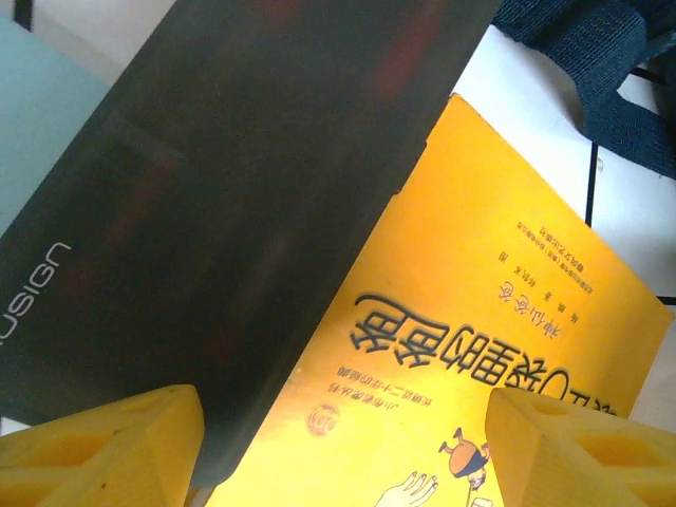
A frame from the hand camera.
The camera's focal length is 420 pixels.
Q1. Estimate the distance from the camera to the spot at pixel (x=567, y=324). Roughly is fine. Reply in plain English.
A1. The depth at the spot at pixel (x=567, y=324) is 15cm.

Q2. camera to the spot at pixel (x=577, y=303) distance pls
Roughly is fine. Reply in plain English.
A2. Looking through the camera, the spot at pixel (x=577, y=303) is about 16cm away.

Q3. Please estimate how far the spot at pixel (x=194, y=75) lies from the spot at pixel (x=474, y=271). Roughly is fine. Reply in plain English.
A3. The estimated distance from the spot at pixel (x=474, y=271) to the spot at pixel (x=194, y=75) is 10cm.

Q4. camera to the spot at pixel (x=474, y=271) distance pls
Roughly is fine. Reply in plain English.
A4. In this image, the depth of the spot at pixel (x=474, y=271) is roughly 13cm.

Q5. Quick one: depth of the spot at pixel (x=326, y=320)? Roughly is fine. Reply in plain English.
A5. The depth of the spot at pixel (x=326, y=320) is 11cm.

